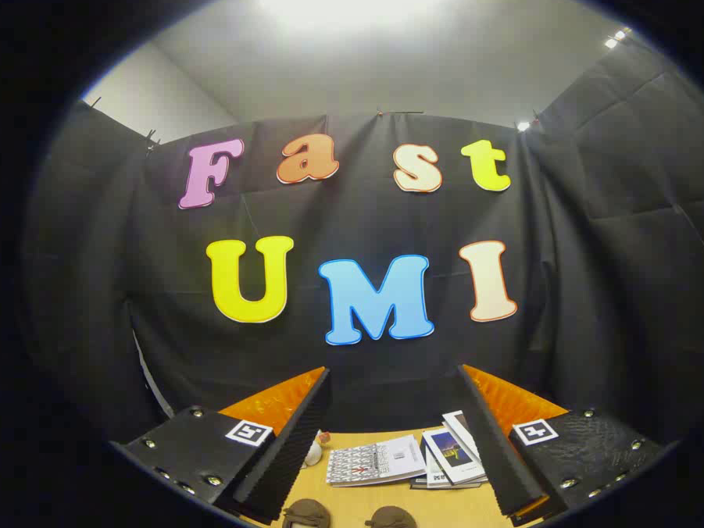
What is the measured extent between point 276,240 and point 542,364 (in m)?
0.955

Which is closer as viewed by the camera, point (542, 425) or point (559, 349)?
point (542, 425)

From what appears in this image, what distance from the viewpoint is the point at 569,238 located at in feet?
1.623

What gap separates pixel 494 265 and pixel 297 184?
2.291ft

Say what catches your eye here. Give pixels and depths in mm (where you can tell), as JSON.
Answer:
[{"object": "open booklet", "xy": [376, 461], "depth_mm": 422}, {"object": "wooden table", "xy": [452, 509]}]

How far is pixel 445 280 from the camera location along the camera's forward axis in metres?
0.729

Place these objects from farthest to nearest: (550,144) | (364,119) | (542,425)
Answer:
1. (364,119)
2. (550,144)
3. (542,425)

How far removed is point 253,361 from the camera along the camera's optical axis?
2.531 ft

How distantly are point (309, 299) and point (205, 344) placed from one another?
1.519ft

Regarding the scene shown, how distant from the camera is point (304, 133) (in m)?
0.839

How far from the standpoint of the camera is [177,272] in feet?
2.669

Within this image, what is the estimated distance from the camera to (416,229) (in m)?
0.747

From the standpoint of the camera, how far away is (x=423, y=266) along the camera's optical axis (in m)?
0.742

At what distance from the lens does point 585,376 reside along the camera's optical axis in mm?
392

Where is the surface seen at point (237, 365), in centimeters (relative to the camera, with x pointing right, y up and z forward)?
(-41.6, -39.7, 77.3)

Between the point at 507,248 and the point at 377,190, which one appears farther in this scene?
the point at 377,190

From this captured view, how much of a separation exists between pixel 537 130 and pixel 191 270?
1.294 metres

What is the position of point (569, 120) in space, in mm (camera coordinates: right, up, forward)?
(550, 461, 387)
